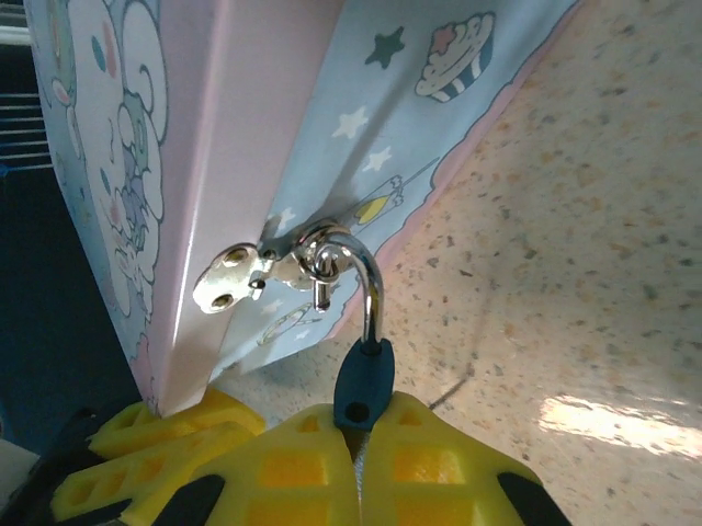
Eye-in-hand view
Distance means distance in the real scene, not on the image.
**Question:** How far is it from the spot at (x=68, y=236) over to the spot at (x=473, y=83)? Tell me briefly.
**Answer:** About 0.759 m, straight-line.

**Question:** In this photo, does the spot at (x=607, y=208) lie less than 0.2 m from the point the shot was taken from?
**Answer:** yes

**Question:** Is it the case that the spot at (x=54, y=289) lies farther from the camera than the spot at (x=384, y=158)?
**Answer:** yes

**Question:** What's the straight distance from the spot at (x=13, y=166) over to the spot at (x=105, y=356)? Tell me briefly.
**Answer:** Around 0.322 m.

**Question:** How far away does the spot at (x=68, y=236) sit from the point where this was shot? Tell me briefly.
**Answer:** It's 0.675 m away.

